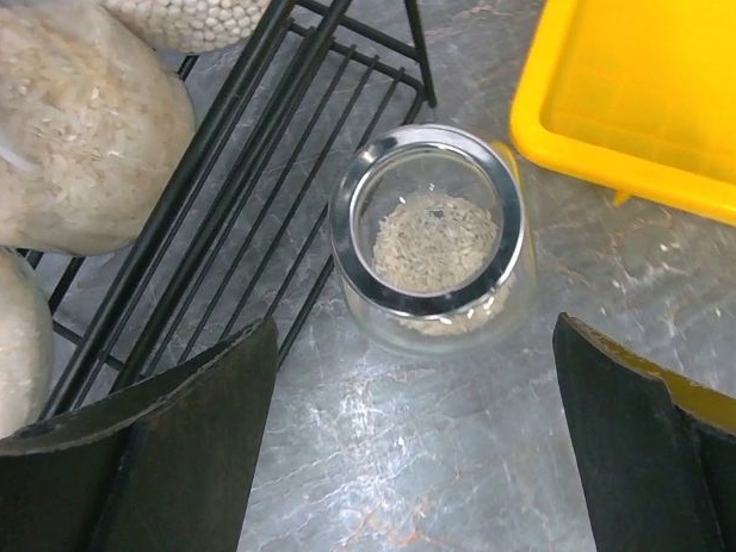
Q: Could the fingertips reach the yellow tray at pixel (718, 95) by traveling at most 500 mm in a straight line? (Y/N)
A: Y.
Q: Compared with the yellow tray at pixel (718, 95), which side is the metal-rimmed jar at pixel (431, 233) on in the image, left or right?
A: Left.
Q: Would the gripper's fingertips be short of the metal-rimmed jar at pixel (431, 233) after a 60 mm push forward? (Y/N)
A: Y.
